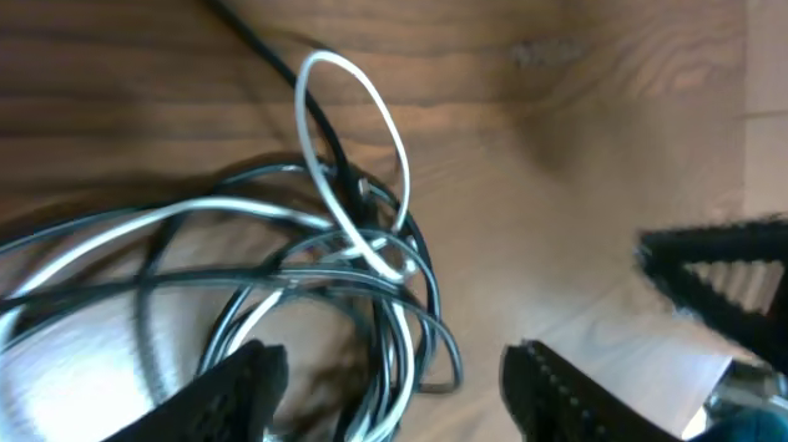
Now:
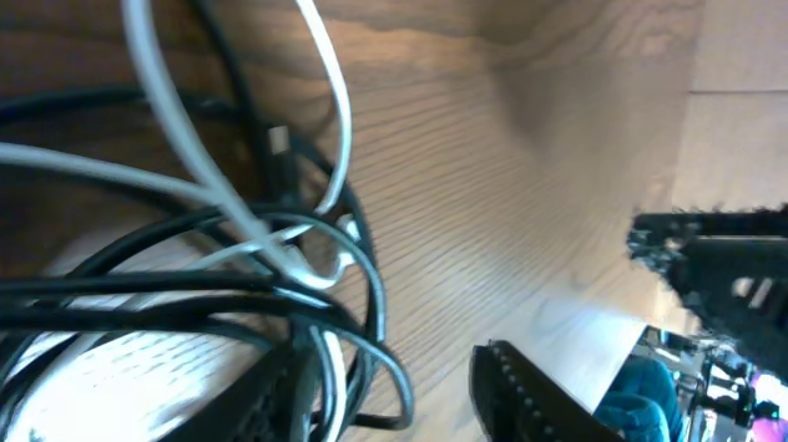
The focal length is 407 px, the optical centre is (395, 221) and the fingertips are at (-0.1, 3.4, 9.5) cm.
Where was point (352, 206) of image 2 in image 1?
[413, 230]
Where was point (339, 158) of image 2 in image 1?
[403, 196]
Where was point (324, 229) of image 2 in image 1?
[396, 243]
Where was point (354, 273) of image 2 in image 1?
[417, 273]
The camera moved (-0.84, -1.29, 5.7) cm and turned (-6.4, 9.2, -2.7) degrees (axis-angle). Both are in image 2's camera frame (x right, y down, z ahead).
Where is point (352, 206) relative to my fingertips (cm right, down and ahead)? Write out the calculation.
Same point in image 1: (413, 230)
Lens distortion: small
Without the rotation = (413, 230) rotated by (6.4, -9.2, 2.7) degrees = (348, 184)
Shift in y = 184 - 206 = -22 px
Pixels from centre = 184 - 221 = -37 px
Depth = (focal length × move down - pixels from centre × move ahead) / shift = (407 × (-1.29) - (-37) × 5.7) / (-22) = (-525.03 - (-210.9)) / (-22) = -314.13 / (-22) = 14.3 cm
Right of the camera = (x - centre x) × depth / focal length = (352 - 395) × 14.3 / 407 = -1.5 cm
Down from the camera = (y - centre y) × depth / focal length = (206 - 221) × 14.3 / 407 = -0.5 cm
Offset = (right, down, depth) - fingertips = (-1.5, -0.5, 14.3) - (-0.1, 3.4, 9.5) = (-1.4, -3.9, 4.8) cm
Between the fingers? no
